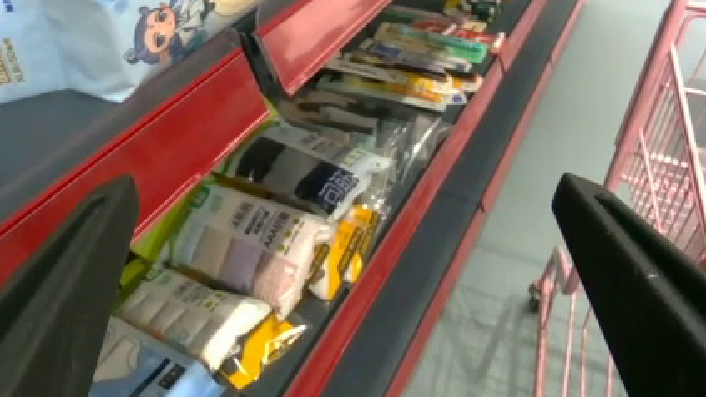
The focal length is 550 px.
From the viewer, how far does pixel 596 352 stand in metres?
1.20

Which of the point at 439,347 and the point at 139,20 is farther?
the point at 439,347

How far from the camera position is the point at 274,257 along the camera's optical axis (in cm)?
63.4

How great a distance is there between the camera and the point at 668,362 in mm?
95

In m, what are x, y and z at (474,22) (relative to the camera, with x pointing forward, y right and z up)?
(1.209, 0.256, 0.373)

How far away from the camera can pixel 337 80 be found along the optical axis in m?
1.00

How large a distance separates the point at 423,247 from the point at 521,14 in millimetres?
561

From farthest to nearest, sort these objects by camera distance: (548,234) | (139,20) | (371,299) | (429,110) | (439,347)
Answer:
(548,234) → (439,347) → (429,110) → (371,299) → (139,20)

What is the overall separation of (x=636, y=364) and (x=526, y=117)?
157.1 cm

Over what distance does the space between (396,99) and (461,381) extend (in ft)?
1.94

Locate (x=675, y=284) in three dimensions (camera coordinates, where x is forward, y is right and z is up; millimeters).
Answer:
(102, 57, -15)

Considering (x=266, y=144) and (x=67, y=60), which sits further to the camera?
(x=266, y=144)

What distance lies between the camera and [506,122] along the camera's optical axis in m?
1.55

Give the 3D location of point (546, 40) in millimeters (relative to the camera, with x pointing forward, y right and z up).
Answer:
(1887, 631, 517)

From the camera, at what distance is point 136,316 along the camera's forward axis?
1.980ft

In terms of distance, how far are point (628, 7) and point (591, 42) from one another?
43.0cm

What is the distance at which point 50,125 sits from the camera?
0.715 feet

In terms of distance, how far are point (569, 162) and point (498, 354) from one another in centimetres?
73.1

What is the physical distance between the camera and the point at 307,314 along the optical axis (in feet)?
2.13

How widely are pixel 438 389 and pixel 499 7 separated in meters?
0.84

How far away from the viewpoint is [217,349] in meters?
0.57

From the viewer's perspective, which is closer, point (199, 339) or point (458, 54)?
point (199, 339)

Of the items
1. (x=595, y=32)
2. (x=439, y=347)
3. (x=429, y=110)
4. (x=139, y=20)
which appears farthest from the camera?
(x=595, y=32)
